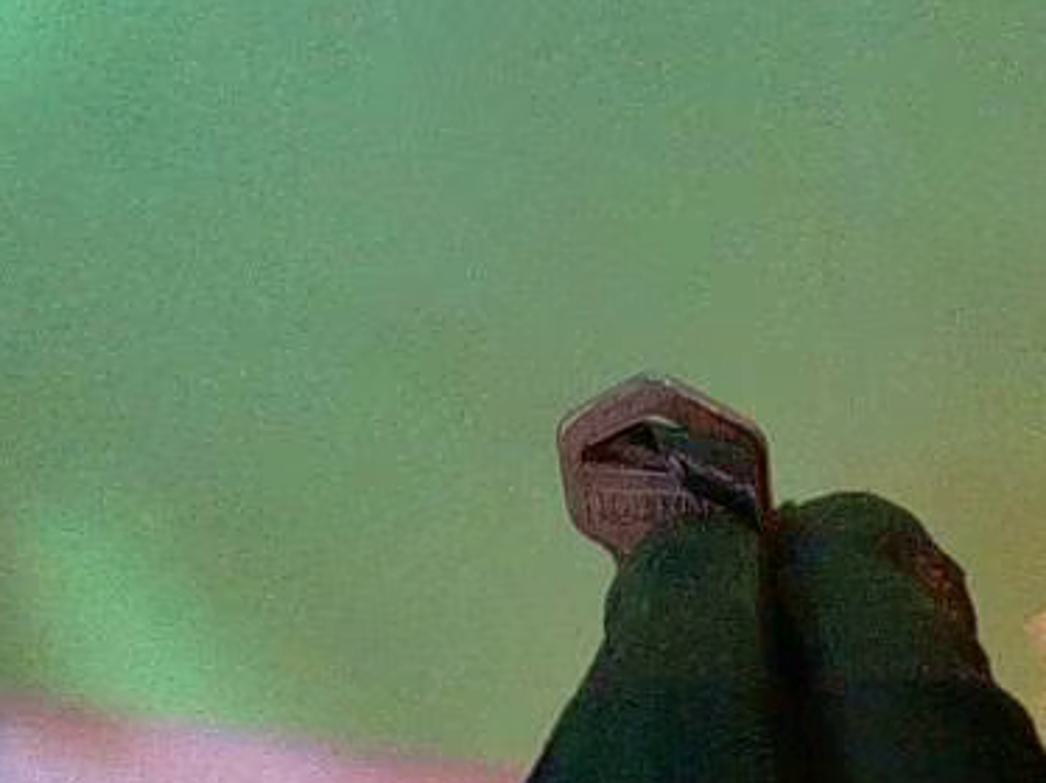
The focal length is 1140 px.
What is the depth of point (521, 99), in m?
0.176
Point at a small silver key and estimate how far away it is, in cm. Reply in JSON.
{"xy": [655, 454], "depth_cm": 9.5}
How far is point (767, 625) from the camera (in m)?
0.075
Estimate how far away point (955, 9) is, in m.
0.150
